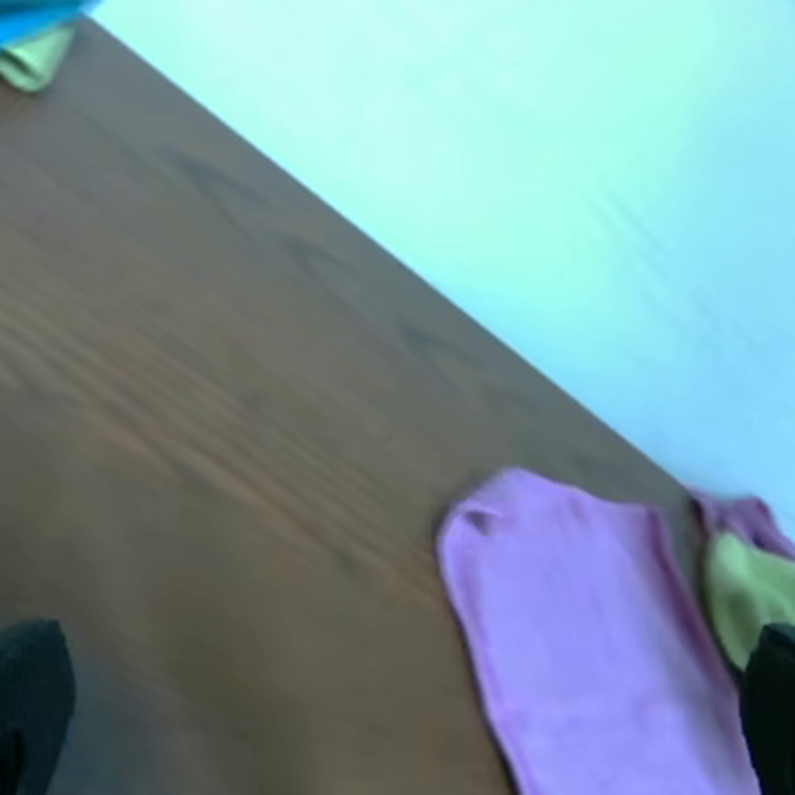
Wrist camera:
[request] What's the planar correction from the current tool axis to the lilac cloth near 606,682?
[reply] 0.130 m to the right; 0.287 m down.
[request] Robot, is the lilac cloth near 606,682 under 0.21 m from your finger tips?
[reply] No.
